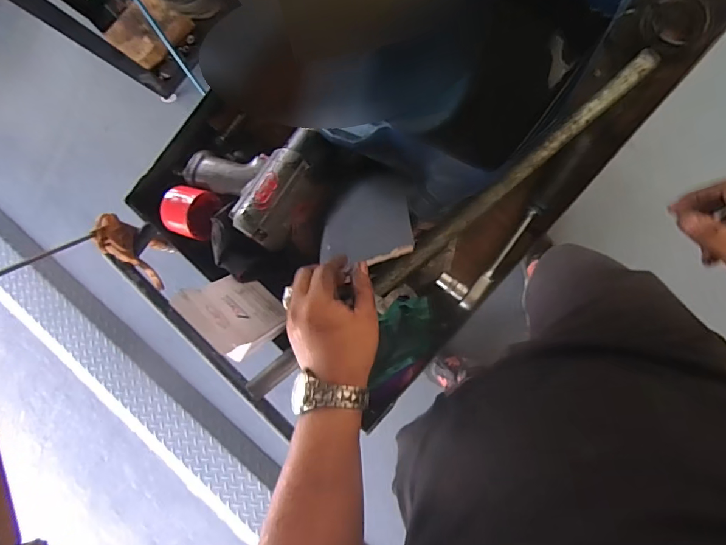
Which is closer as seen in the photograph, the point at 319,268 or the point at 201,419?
the point at 319,268

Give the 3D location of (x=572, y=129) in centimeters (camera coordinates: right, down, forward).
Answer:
(24.1, -16.5, 50.3)

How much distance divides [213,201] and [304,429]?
345 millimetres

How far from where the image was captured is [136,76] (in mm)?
1284

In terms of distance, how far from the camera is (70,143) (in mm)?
1606

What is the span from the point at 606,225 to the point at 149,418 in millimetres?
1729

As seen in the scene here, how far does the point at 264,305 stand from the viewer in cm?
53.9

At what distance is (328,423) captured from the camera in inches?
15.03

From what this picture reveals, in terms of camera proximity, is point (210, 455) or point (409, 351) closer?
point (409, 351)

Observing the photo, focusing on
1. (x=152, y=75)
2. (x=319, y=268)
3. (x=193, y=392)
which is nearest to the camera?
(x=319, y=268)

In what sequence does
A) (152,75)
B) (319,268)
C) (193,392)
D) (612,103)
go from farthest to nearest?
1. (193,392)
2. (152,75)
3. (612,103)
4. (319,268)

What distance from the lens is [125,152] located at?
1.534 m

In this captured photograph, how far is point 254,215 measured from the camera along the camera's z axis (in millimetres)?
514

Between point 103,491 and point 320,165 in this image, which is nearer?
point 320,165

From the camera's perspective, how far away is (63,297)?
1570 millimetres

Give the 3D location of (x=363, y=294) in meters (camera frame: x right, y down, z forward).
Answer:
(0.001, 0.021, 0.422)

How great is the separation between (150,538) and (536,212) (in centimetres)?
170.7

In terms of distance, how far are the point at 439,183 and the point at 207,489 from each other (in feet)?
4.684

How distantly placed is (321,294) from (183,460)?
137.4cm

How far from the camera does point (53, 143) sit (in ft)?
5.312

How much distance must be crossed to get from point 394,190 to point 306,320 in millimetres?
197

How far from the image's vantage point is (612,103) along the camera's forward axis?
501 mm

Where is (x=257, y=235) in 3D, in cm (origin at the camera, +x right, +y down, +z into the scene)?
(-12.3, -4.4, 51.2)
